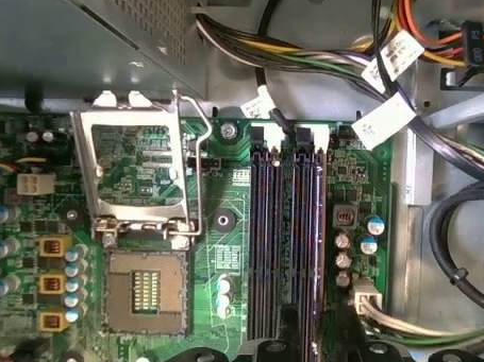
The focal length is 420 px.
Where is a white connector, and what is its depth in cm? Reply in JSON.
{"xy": [365, 292], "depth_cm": 18.4}
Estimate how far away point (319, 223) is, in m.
0.193
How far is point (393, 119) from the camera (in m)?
0.175
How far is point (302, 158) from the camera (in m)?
0.192
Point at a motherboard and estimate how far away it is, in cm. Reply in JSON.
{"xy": [65, 308], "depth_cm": 20.7}
